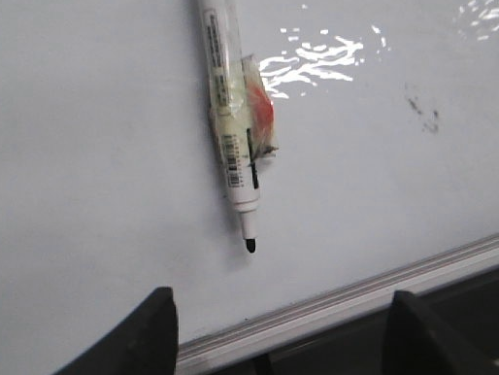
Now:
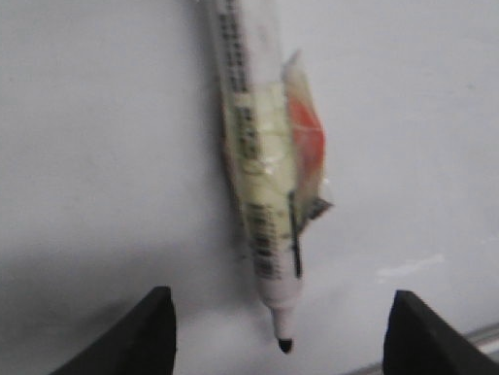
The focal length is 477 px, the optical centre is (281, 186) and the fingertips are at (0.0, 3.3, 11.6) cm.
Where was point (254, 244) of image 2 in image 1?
[227, 164]
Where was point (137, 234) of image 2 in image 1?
[156, 176]
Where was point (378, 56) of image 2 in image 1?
[303, 63]
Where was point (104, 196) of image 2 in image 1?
[137, 149]
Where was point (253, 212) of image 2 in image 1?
[225, 141]
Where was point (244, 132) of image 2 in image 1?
[219, 90]
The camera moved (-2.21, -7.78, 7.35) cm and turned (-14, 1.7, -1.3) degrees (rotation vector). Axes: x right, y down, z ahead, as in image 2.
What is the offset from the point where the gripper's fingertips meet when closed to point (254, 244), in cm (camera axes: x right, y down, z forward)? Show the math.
In image 1: (227, 164)
Lens distortion: small
Corrected for the turn = (227, 164) rotated by (14, -1.7, 1.3) degrees = (212, 42)
Disparity in y = 42 − 244 = -202 px
Pixels from centre = 42 − 186 = -144 px
Depth = (focal length × move down − pixels from centre × move ahead) ÷ disparity = (477 × (-7.78) − (-144) × 7.35) ÷ (-202) = (-3711.06 − (-1058.4)) ÷ (-202) = -2652.66 ÷ (-202) = 13.1 cm
Right of the camera = (x − centre x) × depth ÷ focal length = (254 − 281) × 13.1 ÷ 477 = -0.7 cm
Down from the camera = (y − centre y) × depth ÷ focal length = (244 − 186) × 13.1 ÷ 477 = 1.6 cm
From the fingertips = (right, down, depth) − fingertips = (-0.7, 1.6, 13.1) − (0.0, 3.3, 11.6) = (-0.7, -1.7, 1.5) cm
Is that point where the fingertips would close? no
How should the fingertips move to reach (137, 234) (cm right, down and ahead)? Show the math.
In image 1: (156, 176)
Lens distortion: small
Corrected for the turn = (156, 176) rotated by (14, -1.7, 1.3) degrees = (137, 53)
Disparity in y = 53 − 234 = -181 px
Pixels from centre = 53 − 186 = -133 px
Depth = (focal length × move down − pixels from centre × move ahead) ÷ disparity = (477 × (-7.78) − (-133) × 7.35) ÷ (-181) = (-3711.06 − (-977.55)) ÷ (-181) = -2733.51 ÷ (-181) = 15.1 cm
Right of the camera = (x − centre x) × depth ÷ focal length = (137 − 281) × 15.1 ÷ 477 = -4.6 cm
Down from the camera = (y − centre y) × depth ÷ focal length = (234 − 186) × 15.1 ÷ 477 = 1.5 cm
From the fingertips = (right, down, depth) − fingertips = (-4.6, 1.5, 15.1) − (0.0, 3.3, 11.6) = (-4.6, -1.8, 3.5) cm
Is that point where the fingertips would close? no
